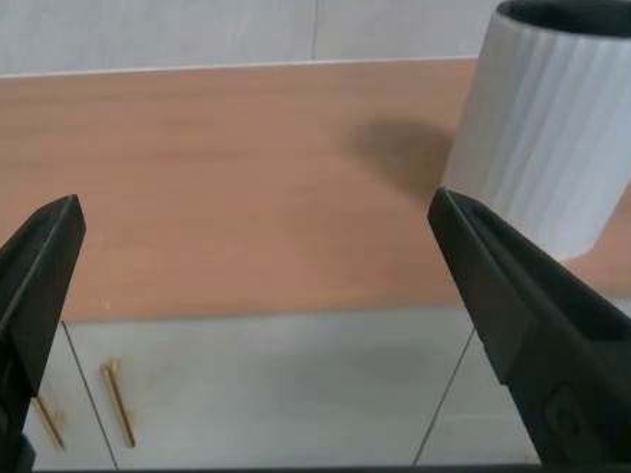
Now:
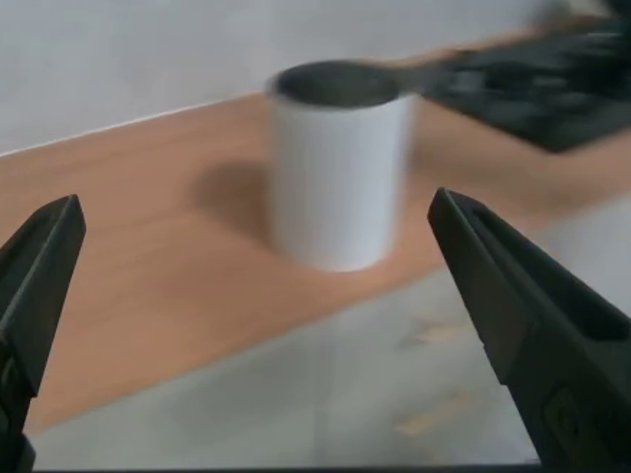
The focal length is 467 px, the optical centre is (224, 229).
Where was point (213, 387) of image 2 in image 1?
[331, 344]
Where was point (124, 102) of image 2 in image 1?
[297, 43]
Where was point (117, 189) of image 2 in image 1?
[272, 121]
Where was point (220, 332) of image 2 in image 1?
[359, 282]
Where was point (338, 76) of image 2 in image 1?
[594, 9]
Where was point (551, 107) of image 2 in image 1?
out of view
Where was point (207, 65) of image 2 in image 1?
[397, 19]
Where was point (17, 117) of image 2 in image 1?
[190, 37]
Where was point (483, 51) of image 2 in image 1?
out of view
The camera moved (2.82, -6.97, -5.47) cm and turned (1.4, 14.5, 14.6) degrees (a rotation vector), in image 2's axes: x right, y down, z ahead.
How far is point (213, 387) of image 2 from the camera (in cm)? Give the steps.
In image 1: (331, 344)
Lens distortion: small
Corrected for the turn = (331, 344) rotated by (-1.4, -14.5, -14.6) degrees = (239, 337)
Disparity in y = 337 - 387 = -50 px
Pixels from centre = 337 - 229 = 108 px
Depth = (focal length * move down - pixels from centre * move ahead) / disparity = (467 * (-6.97) - 108 * (-5.47)) / (-50) = (-3254.99 - (-590.76)) / (-50) = -2664.23 / (-50) = 53.3 cm
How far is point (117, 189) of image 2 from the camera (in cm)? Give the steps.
In image 1: (272, 121)
Lens distortion: small
Corrected for the turn = (272, 121) rotated by (-1.4, -14.5, -14.6) degrees = (127, 138)
Disparity in y = 138 - 189 = -51 px
Pixels from centre = 138 - 229 = -91 px
Depth = (focal length * move down - pixels from centre * move ahead) / disparity = (467 * (-6.97) - (-91) * (-5.47)) / (-51) = (-3254.99 - 497.77) / (-51) = -3752.76 / (-51) = 73.6 cm
